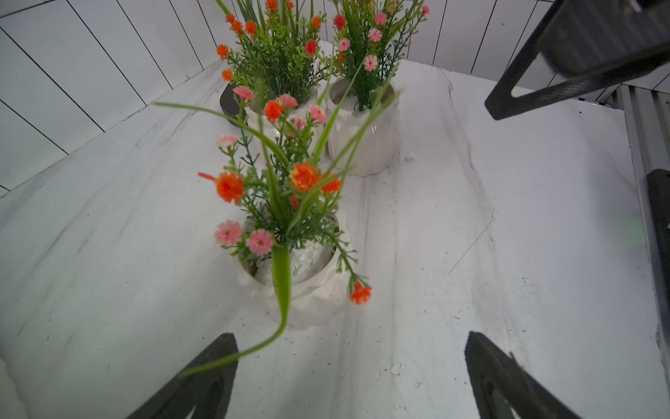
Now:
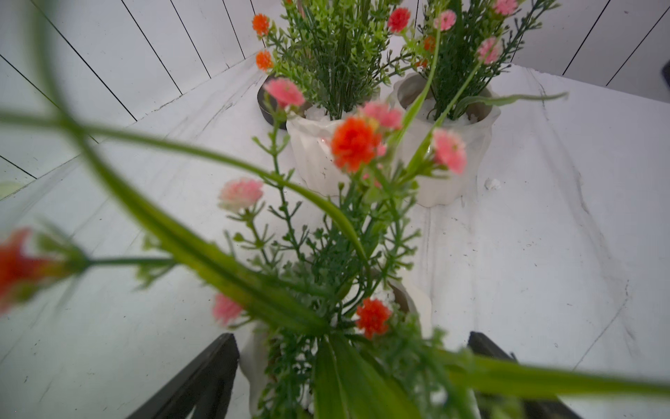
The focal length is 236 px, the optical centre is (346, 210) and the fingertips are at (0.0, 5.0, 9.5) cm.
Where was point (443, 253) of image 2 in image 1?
[374, 206]
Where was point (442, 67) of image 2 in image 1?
[354, 73]
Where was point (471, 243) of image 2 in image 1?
[394, 197]
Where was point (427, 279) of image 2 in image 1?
[363, 224]
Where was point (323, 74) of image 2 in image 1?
[271, 81]
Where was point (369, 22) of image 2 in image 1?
[297, 45]
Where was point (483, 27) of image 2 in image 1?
[368, 47]
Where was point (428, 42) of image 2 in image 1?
[339, 57]
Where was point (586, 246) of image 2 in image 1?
[470, 190]
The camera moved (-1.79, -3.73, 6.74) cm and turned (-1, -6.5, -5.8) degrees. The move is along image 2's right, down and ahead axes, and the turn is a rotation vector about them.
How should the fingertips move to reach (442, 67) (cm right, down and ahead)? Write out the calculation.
Match in image 1: (354, 73)
Lens distortion: small
Corrected for the turn = (354, 73) rotated by (1, 6.5, 5.8) degrees = (396, 68)
Parallax in x = 396 - 442 = -46 px
Pixels from centre = 396 - 346 = 50 px
Depth = (focal length * move right - pixels from centre * move ahead) / parallax = (236 * (-1.79) - 50 * 6.74) / (-46) = (-422.44 - 337) / (-46) = -759.44 / (-46) = 16.5 cm
Right of the camera ≈ 6.7 cm
Down from the camera ≈ -9.4 cm
From the fingertips = (right, down, depth) - fingertips = (6.7, -9.4, 16.5) - (0.0, 5.0, 9.5) = (6.7, -14.4, 7.0) cm
Between the fingers? no
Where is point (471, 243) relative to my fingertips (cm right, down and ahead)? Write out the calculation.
Match in image 1: (394, 197)
Lens distortion: small
Corrected for the turn = (394, 197) rotated by (1, 6.5, 5.8) degrees = (424, 199)
Parallax in x = 424 - 471 = -47 px
Pixels from centre = 424 - 346 = 78 px
Depth = (focal length * move right - pixels from centre * move ahead) / parallax = (236 * (-1.79) - 78 * 6.74) / (-47) = (-422.44 - 525.72) / (-47) = -948.16 / (-47) = 20.2 cm
Right of the camera = (x - centre x) * depth / focal length = (471 - 346) * 20.2 / 236 = 10.7 cm
Down from the camera = (y - centre y) * depth / focal length = (243 - 210) * 20.2 / 236 = 2.8 cm
From the fingertips = (right, down, depth) - fingertips = (10.7, 2.8, 20.2) - (0.0, 5.0, 9.5) = (10.7, -2.2, 10.7) cm
Between the fingers? no
